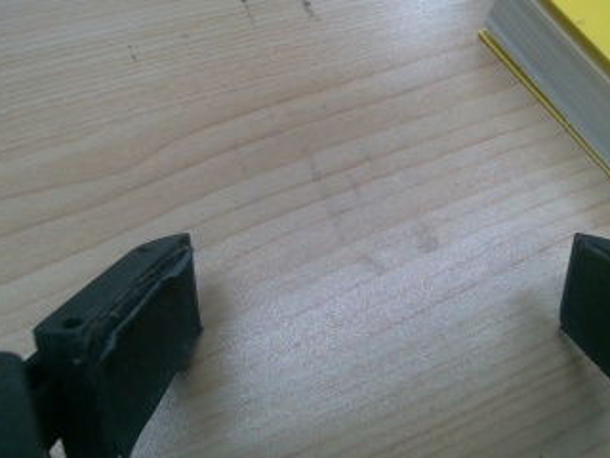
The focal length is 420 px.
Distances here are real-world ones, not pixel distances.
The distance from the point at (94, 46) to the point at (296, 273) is 11.0 cm.
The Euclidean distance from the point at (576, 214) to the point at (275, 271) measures 8.6 cm.
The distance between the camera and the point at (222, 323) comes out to 10.4 cm.
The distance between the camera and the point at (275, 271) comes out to 10.9 cm.
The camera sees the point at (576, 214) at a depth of 11.1 cm.
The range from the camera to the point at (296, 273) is 10.8 cm.
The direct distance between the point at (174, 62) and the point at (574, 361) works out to 14.8 cm.
